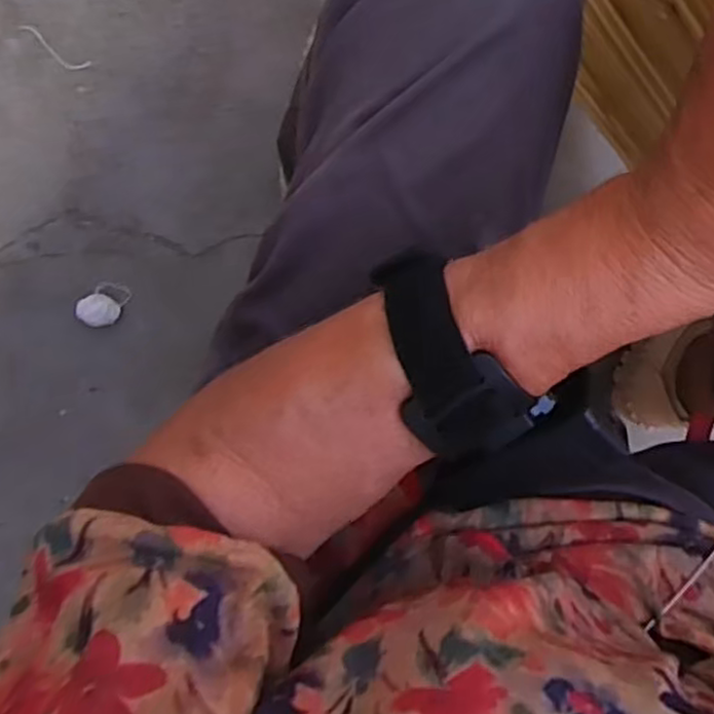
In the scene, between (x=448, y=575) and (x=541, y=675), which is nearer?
(x=541, y=675)

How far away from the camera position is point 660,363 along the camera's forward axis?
675mm

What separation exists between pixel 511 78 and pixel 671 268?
115 millimetres

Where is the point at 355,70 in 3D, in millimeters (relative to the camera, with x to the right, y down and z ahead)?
(0, -124, 297)

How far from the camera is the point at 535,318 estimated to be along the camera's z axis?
21.8 cm

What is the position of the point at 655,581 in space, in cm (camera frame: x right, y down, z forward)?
(12.7, 9.3, 31.7)

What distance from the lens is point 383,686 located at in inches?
8.62

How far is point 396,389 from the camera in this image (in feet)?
0.770

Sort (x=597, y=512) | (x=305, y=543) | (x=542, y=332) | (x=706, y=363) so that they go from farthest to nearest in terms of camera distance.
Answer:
(x=706, y=363) > (x=597, y=512) > (x=305, y=543) > (x=542, y=332)

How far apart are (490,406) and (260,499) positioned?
0.261 ft

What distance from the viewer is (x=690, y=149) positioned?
0.641 ft

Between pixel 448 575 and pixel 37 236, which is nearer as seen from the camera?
pixel 448 575

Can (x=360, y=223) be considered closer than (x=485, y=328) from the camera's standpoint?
No

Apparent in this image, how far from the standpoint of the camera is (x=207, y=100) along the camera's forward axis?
0.671m

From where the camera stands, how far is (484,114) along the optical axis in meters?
0.276

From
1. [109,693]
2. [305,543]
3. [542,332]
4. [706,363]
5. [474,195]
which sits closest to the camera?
[109,693]

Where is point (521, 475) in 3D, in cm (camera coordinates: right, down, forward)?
(6.9, 4.7, 30.8)

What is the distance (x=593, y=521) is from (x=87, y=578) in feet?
0.689

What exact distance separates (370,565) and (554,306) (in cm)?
15.2

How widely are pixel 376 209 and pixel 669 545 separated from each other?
194mm

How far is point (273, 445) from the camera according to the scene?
0.791 ft

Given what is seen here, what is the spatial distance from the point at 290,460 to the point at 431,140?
0.135 metres

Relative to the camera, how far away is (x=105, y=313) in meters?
0.719
